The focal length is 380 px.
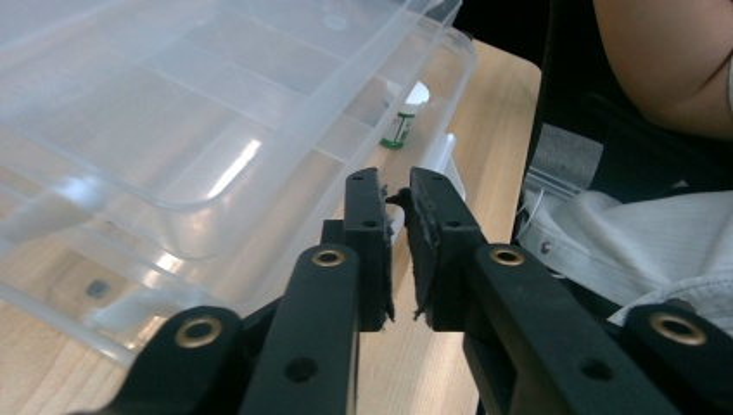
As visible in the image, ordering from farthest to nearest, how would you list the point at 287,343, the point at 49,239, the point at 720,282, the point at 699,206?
the point at 699,206
the point at 49,239
the point at 720,282
the point at 287,343

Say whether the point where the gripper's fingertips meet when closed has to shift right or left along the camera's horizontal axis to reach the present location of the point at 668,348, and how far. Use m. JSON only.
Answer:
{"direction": "right", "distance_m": 0.037}

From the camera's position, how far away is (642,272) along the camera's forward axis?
0.865 ft

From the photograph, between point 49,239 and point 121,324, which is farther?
point 49,239

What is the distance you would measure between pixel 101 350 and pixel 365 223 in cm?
21.4

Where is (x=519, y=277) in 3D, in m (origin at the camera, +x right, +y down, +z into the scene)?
(0.027, 0.012, 0.065)

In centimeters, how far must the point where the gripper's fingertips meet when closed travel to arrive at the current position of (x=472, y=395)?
19.6

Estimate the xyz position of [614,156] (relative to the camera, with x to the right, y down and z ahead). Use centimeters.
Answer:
(30.3, -6.3, 45.4)

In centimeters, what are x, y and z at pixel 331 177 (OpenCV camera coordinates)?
(-3.1, -2.7, 33.0)

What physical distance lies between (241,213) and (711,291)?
0.314 m

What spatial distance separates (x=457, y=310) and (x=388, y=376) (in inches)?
7.02

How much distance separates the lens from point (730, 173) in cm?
38.2

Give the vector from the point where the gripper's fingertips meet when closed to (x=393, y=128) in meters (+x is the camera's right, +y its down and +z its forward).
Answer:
(0.021, -0.070, 0.247)

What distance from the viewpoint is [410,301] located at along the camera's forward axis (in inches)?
10.78

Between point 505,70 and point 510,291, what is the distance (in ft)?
1.692

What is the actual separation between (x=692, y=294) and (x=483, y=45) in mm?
418

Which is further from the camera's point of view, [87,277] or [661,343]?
[87,277]

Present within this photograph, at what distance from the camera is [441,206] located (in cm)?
9.0

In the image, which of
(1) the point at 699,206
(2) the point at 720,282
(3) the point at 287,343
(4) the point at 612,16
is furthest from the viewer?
(4) the point at 612,16

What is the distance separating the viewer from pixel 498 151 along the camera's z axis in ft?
1.313

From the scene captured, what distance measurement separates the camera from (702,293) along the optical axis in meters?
0.228

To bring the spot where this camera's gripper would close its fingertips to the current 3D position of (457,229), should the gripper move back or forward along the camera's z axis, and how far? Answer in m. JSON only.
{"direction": "back", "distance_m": 0.028}

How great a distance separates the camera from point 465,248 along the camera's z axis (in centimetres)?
8.0

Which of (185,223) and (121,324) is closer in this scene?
(121,324)

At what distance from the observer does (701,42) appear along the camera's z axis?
33.2 centimetres

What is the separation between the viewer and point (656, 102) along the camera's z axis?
381mm

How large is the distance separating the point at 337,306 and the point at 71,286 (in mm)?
253
